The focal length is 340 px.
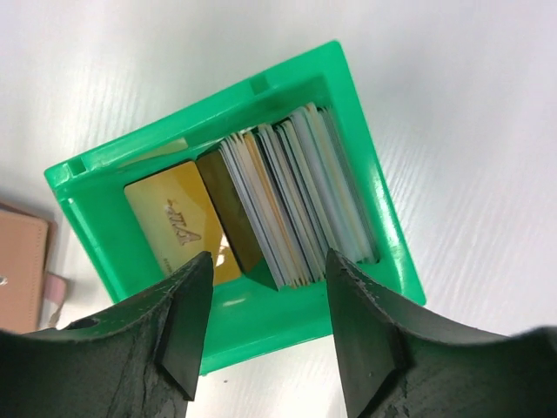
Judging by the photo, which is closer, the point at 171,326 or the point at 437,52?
the point at 171,326

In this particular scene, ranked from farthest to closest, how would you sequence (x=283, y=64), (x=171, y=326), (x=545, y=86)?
(x=545, y=86)
(x=283, y=64)
(x=171, y=326)

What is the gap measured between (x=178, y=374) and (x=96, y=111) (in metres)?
0.193

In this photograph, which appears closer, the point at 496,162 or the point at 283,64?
the point at 283,64

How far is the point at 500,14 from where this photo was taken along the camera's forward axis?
0.193 meters

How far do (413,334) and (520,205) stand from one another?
20.1cm

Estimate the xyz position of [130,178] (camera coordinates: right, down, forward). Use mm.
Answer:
(-95, -22, 218)

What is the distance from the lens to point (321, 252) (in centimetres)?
18.3

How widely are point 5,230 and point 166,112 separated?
137mm

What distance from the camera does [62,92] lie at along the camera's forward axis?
222 mm

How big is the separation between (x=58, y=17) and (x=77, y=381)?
0.243m

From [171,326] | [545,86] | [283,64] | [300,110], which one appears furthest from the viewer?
[545,86]

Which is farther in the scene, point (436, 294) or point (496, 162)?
point (436, 294)

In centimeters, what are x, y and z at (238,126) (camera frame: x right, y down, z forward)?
(-2.1, -4.4, 17.7)

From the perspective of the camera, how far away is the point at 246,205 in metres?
0.181

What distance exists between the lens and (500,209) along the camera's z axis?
21.8 centimetres

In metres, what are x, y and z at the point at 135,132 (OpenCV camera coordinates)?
(-0.063, -0.035, 0.149)

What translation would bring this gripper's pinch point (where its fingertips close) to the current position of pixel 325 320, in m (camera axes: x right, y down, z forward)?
(0.027, 0.032, 0.016)

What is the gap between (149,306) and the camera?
0.085 metres

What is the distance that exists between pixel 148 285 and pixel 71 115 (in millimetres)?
124

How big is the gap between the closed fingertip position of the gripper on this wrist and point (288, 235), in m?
0.033

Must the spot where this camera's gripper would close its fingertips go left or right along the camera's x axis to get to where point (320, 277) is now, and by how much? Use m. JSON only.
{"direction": "right", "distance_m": 0.027}

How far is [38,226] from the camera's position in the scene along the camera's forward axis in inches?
9.05

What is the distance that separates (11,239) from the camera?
0.230 metres

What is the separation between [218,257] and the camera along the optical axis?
23.5 centimetres

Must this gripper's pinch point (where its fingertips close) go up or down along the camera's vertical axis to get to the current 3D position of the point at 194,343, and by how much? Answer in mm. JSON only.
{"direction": "down", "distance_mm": 24}

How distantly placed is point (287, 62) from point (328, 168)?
57mm
